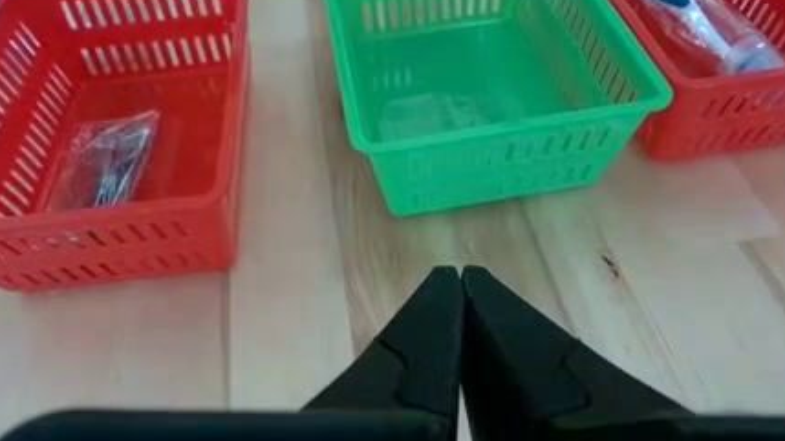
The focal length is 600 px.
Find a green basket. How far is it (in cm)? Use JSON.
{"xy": [502, 83], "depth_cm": 29.5}
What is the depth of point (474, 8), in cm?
32.1
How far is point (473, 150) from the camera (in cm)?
20.7
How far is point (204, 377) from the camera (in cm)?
20.5
